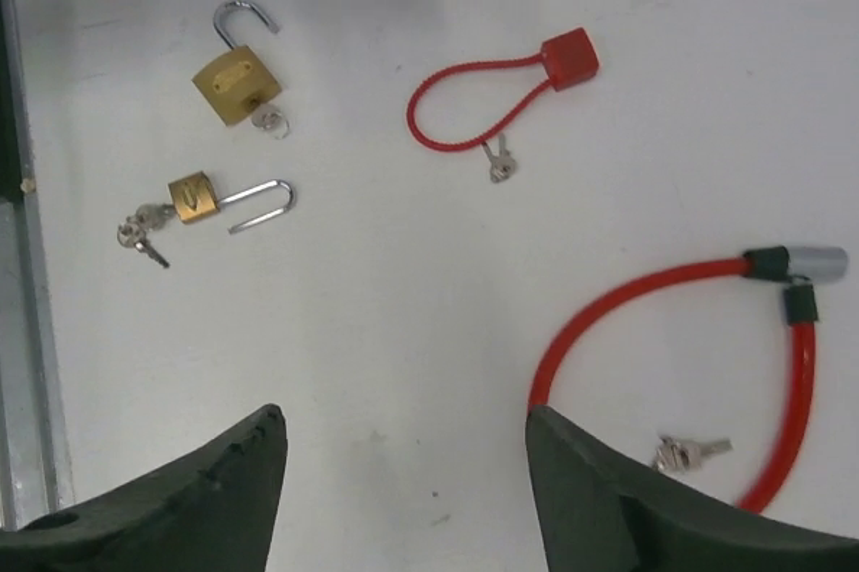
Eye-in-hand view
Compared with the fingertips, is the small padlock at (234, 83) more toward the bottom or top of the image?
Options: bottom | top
top
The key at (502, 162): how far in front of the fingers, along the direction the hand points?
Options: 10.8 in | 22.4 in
10.8 in
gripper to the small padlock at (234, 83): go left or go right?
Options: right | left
left
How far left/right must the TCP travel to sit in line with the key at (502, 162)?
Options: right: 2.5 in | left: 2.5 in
right: 2.5 in
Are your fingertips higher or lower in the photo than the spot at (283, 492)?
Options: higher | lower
higher
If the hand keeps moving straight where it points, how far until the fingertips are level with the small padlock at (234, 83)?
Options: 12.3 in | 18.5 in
12.3 in
